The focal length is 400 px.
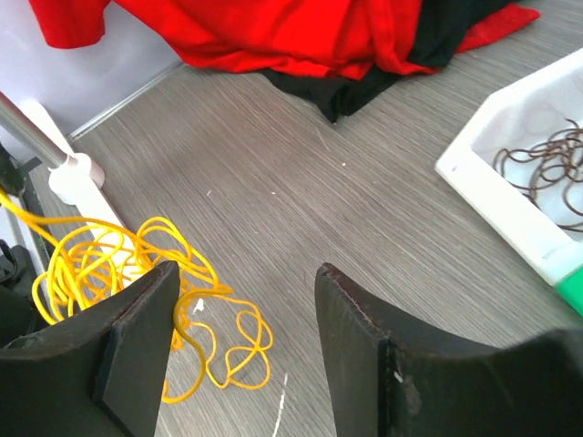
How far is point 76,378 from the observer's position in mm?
60

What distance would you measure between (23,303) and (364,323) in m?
0.37

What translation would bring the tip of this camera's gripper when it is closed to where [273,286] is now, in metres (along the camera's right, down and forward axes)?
(0.003, 0.038, 0.186)

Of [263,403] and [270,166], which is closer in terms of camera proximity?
[263,403]

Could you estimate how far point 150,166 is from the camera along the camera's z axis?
444 mm

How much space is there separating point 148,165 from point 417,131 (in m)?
0.29

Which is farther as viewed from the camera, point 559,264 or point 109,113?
point 109,113

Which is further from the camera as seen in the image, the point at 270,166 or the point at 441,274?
the point at 270,166

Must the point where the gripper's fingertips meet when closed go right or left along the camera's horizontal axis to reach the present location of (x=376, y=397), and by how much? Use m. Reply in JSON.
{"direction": "right", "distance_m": 0.035}

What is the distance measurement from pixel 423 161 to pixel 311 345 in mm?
195

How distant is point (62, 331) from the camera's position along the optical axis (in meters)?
0.08

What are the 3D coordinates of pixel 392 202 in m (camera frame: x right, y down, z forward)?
(0.087, -0.014, 0.355)

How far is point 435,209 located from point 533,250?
83mm

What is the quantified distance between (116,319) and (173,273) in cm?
5.0

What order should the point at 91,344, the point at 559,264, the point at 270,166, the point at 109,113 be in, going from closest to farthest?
the point at 91,344
the point at 559,264
the point at 270,166
the point at 109,113

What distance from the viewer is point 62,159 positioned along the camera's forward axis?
40.6 cm

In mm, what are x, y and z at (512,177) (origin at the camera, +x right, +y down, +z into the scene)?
(178, -33, 337)

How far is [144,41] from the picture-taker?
1.851ft

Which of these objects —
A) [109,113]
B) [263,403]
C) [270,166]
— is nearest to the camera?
[263,403]

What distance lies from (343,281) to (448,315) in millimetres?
206

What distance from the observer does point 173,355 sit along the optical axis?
317 mm

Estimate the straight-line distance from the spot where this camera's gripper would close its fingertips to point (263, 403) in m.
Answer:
0.18

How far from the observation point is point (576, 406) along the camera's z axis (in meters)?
0.04

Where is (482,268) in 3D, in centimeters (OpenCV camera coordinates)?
(14.2, 3.7, 30.9)

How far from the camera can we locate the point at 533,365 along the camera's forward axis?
0.136 feet

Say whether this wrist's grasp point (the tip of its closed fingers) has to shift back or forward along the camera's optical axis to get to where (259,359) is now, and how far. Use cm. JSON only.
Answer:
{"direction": "forward", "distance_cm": 15.5}

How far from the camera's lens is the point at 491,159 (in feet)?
1.13
